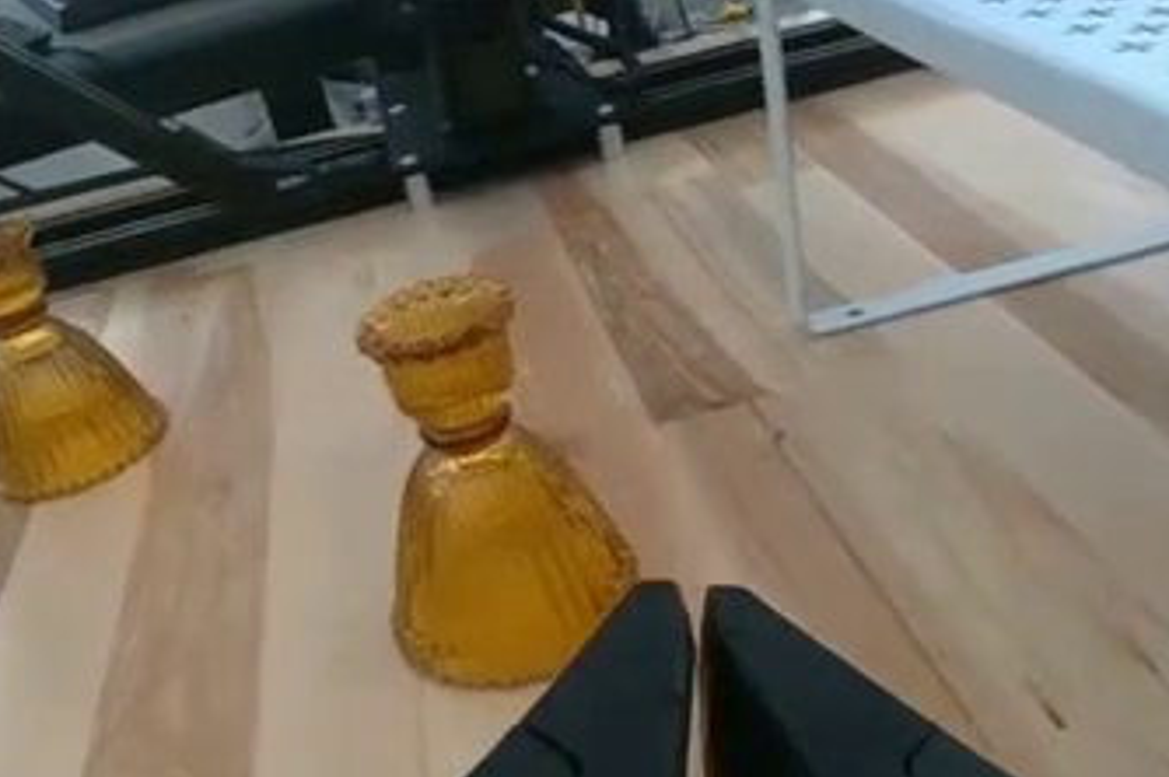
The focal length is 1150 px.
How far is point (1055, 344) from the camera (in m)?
0.373
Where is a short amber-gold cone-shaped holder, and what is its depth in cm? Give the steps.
Position in the image: (68, 411)
Endpoints: (7, 217), (89, 485)
Span in the image = √((89 − 7)² + (485 − 217)²) = 280 px
Real span ≈ 10.0 cm
Depth = focal length × real span ÷ span in the image = 1150 × 10.0 ÷ 280 = 41.1 cm
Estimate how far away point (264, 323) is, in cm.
51.1
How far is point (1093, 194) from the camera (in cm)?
46.0
